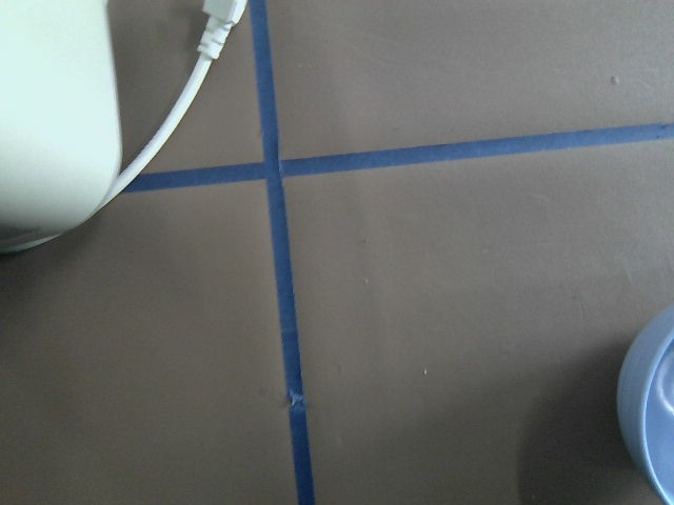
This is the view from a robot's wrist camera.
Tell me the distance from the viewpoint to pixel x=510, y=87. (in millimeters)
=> I'd say 291 millimeters.
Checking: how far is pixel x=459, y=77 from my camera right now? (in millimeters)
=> Roughly 290 millimeters.
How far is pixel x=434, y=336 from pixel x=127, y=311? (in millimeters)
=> approx 180 millimeters
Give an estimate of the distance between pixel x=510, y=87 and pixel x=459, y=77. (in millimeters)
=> Best guess: 31 millimeters.
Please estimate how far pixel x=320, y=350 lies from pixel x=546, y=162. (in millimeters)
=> 175 millimeters
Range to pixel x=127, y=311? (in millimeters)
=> Somewhere near 286 millimeters.
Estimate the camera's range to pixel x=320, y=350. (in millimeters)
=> 289 millimeters from the camera.
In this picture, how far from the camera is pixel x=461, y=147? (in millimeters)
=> The depth is 290 millimeters.
